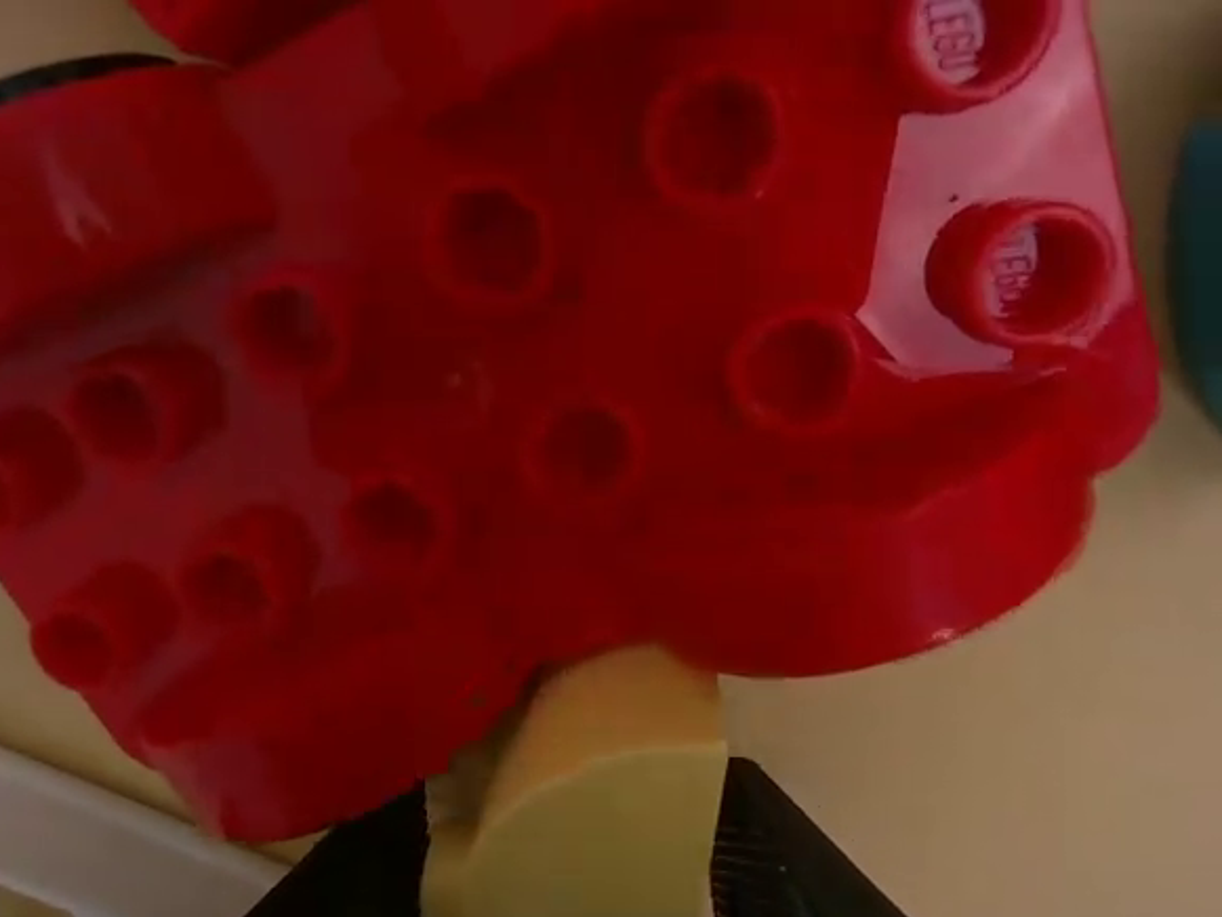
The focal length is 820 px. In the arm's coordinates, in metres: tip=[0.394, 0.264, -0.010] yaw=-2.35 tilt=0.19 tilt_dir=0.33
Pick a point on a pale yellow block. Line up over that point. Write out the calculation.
Pale yellow block: at (589, 894)
Where the gripper would land: (571, 810)
Offset right in the image ≈ 0.006 m
Offset up in the image ≈ 0.012 m (measured parallel to the ground, though from here the point appears below the landing spot)
Image right, in the arm's axes = (cos(yaw), sin(yaw)) = (cos(-2.35), sin(-2.35)) = (-0.703, -0.711)
Image up, in the arm's axes = (-sin(yaw), cos(yaw)) = (0.711, -0.703)
Move = offset right × image right + offset up × image up = 0.006 × (-0.703, -0.711) + 0.012 × (0.711, -0.703) = (0.004, -0.013) m
New position = tip + move = (0.394, 0.264) + (0.004, -0.013) = (0.398, 0.251) m
Distance to move = √(0.004² + (-0.013)²) = 0.014 m
Lined up before the move (within 0.02 m)? 0.014 < 0.02, so yes
